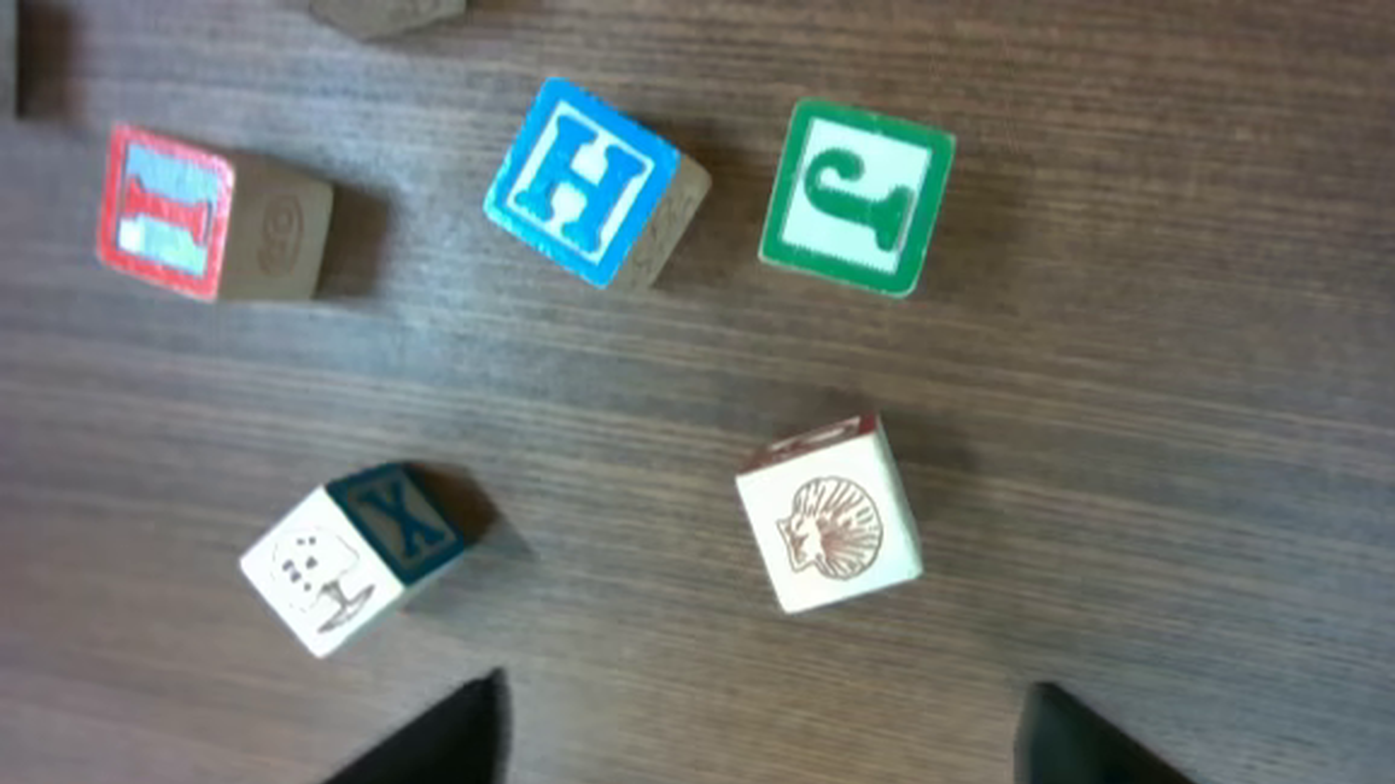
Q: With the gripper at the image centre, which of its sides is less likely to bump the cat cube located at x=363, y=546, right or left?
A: right
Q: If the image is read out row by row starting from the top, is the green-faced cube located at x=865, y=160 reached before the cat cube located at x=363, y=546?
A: yes
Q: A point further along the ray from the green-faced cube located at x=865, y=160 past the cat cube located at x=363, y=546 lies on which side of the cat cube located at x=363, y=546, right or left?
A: left
